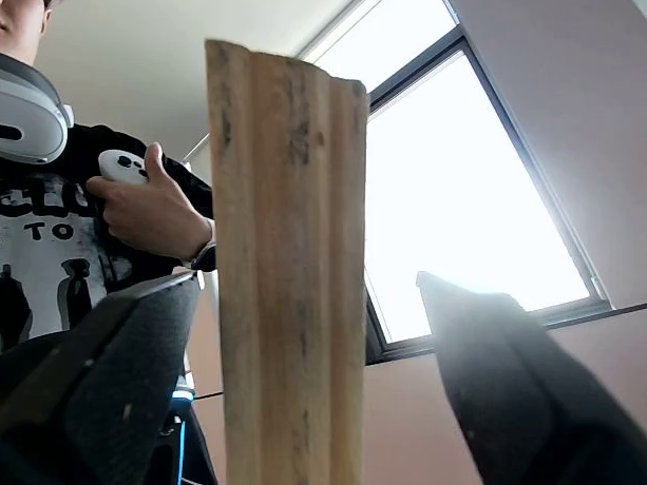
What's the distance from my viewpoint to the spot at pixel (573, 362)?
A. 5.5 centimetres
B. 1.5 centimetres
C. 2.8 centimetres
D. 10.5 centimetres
A
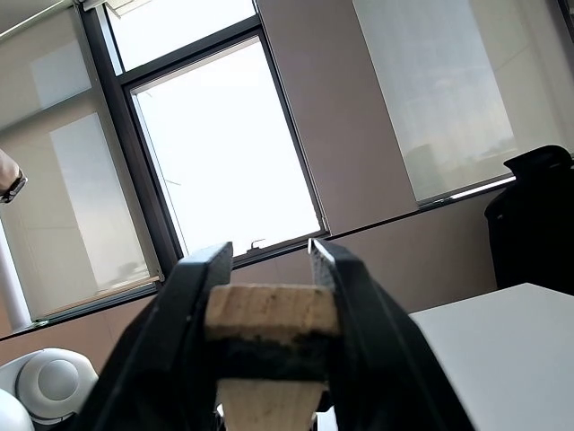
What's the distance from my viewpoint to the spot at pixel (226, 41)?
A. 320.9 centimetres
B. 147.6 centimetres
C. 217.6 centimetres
B
